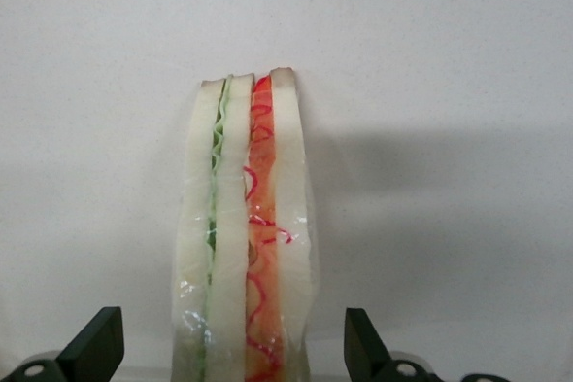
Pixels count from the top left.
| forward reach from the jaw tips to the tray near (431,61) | 3.6 centimeters |
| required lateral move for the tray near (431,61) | right |
